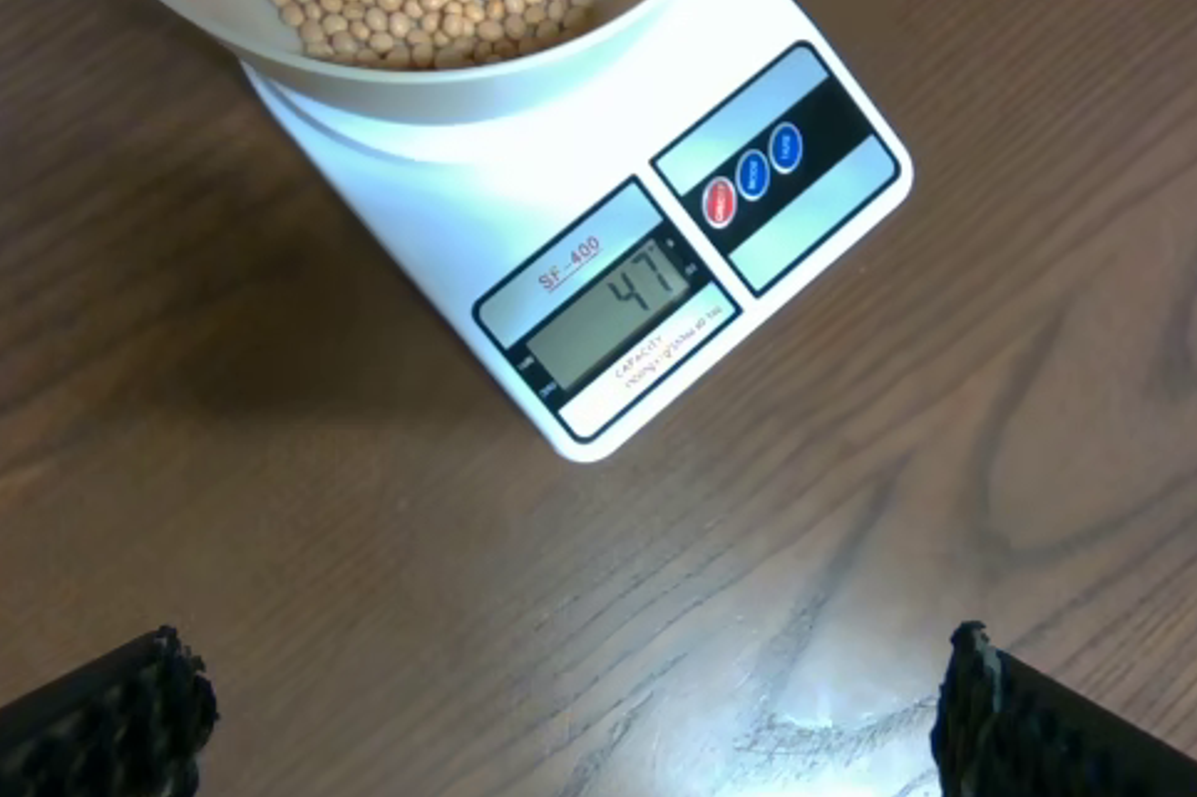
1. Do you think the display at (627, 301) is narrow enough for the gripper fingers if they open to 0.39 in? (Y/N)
N.
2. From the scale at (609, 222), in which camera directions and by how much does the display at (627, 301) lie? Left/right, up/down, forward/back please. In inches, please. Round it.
right by 0, down by 1 and forward by 0
